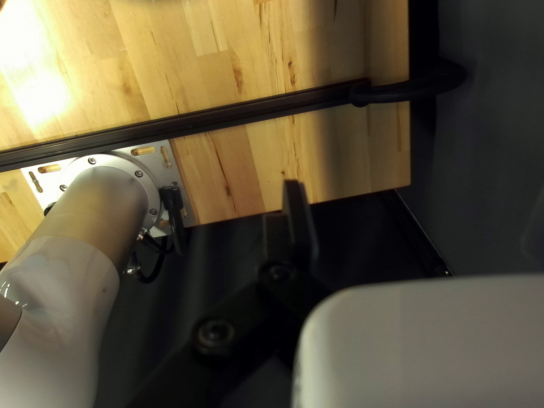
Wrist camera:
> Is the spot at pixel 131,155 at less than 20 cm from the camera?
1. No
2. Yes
1
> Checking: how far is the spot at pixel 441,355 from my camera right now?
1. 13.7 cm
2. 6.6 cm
2
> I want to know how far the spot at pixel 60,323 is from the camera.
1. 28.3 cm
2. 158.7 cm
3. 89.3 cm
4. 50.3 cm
1
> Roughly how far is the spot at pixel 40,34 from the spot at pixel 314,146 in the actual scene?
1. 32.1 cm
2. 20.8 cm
1
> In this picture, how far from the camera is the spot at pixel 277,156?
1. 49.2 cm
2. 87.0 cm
1
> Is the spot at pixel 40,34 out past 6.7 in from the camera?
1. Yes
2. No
1
